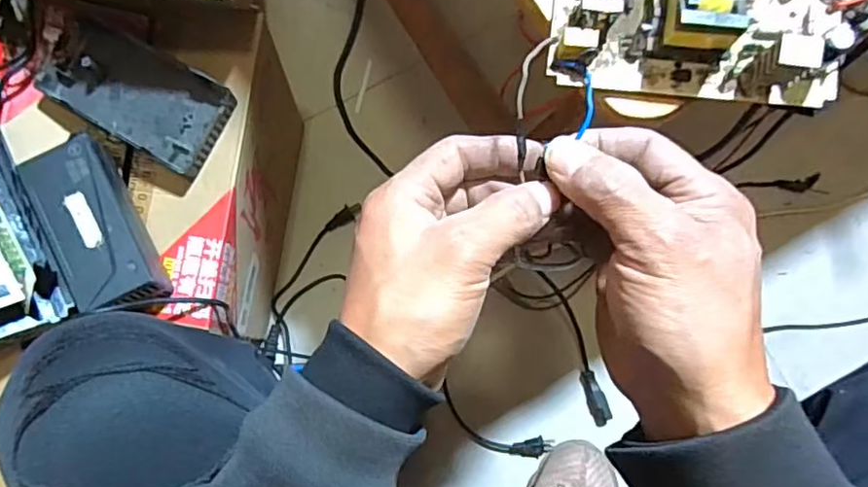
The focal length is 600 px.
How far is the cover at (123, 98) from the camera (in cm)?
56.3
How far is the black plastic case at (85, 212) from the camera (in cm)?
53.1
